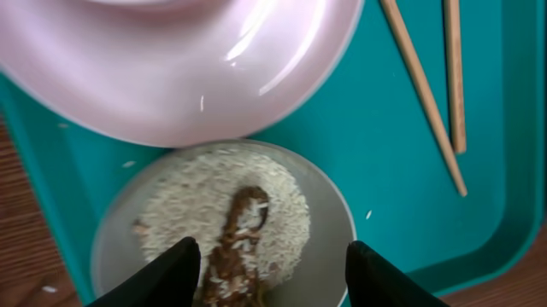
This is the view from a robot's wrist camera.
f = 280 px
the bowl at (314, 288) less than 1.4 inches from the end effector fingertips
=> No.
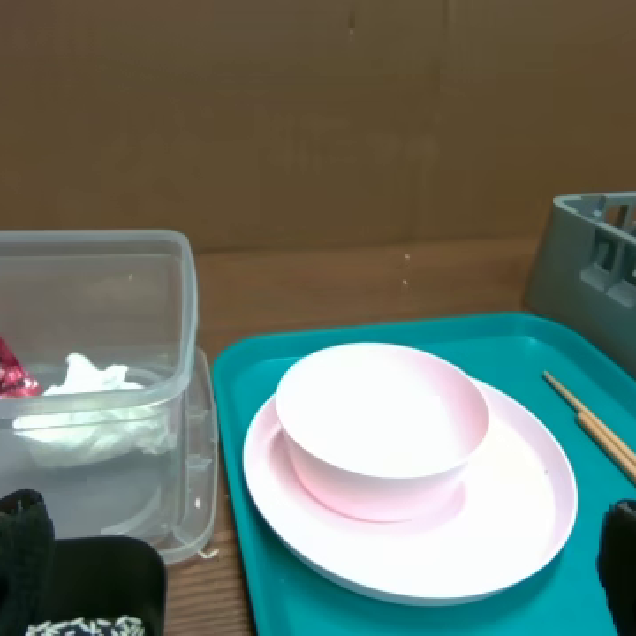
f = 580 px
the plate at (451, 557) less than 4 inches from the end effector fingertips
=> No.
